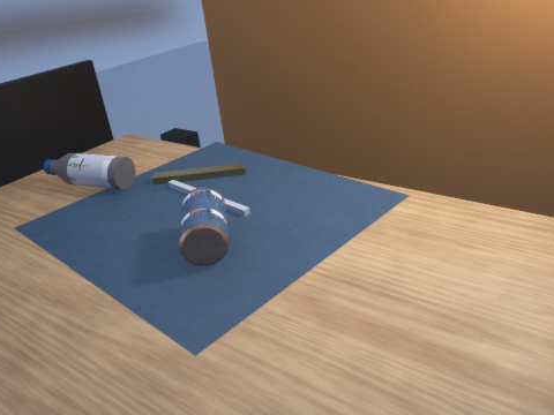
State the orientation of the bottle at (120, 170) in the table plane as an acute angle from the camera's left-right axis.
22°.

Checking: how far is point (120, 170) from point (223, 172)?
184 mm.

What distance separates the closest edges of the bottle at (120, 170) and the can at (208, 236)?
205 mm.

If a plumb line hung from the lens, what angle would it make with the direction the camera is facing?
62°.

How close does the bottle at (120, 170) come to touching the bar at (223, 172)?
34 mm.

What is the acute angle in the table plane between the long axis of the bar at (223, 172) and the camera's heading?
89°.

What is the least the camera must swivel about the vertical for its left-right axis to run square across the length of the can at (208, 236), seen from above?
4°.

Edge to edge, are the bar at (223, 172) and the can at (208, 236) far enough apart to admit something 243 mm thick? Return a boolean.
False

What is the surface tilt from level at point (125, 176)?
90°.

